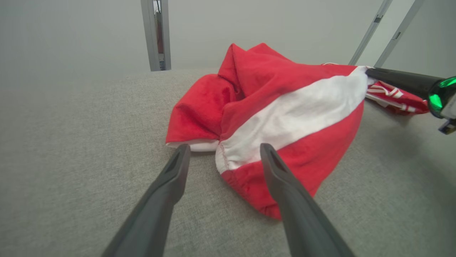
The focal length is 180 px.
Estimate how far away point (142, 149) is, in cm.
16.4
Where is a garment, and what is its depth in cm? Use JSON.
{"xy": [278, 102], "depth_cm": 12.6}
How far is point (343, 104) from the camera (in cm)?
14.5
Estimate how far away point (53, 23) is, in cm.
39.3
